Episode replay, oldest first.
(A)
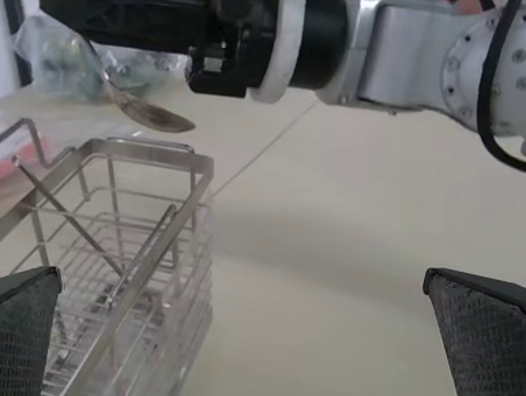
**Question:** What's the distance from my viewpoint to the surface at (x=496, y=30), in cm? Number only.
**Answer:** 25.9

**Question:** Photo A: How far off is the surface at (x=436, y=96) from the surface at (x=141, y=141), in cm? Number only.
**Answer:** 15.7

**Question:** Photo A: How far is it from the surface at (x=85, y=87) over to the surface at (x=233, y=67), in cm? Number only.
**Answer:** 49.8

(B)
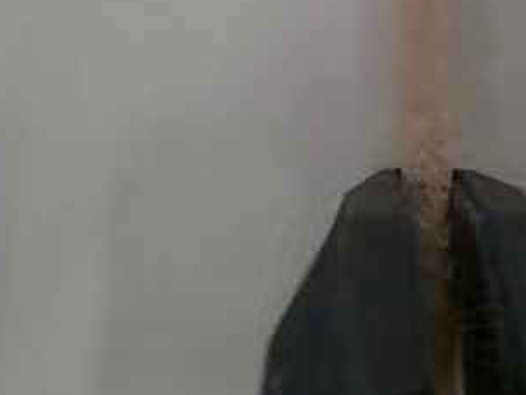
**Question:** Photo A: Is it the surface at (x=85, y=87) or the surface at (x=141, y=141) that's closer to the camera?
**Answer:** surface at (x=141, y=141)

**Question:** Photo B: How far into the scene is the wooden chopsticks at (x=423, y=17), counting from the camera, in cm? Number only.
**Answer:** 10.2

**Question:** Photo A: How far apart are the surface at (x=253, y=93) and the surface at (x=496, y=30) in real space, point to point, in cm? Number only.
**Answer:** 11.1

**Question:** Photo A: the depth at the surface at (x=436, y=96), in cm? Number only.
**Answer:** 28.1

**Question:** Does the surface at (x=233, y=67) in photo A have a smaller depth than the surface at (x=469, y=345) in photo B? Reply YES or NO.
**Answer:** NO

